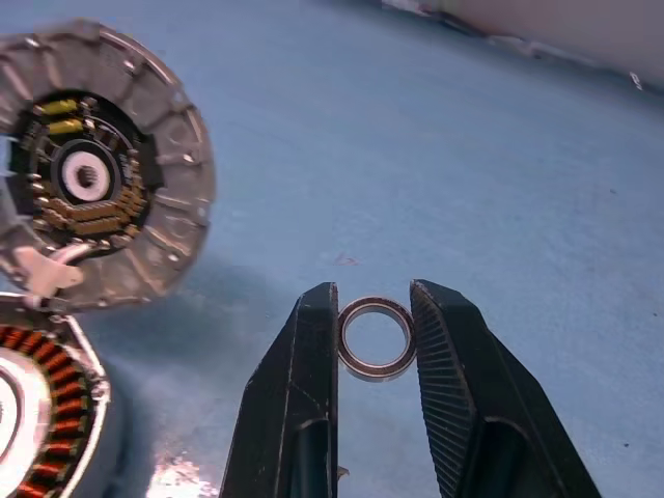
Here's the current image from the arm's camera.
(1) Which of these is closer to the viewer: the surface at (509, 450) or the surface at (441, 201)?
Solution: the surface at (509, 450)
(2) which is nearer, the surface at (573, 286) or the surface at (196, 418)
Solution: the surface at (196, 418)
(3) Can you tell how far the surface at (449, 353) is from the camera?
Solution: 7.4 centimeters
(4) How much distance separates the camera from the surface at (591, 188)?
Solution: 32.9 centimeters
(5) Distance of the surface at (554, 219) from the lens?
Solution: 29.8 centimeters
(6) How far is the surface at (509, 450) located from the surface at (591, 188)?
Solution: 33.5 centimeters
